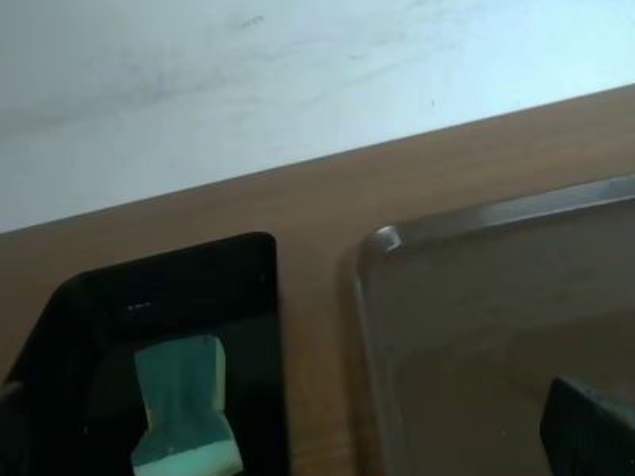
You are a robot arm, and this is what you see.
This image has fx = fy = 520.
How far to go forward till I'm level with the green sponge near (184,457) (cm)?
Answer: 11.3 centimetres
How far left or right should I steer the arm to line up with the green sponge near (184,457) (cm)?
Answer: 5.5 centimetres left
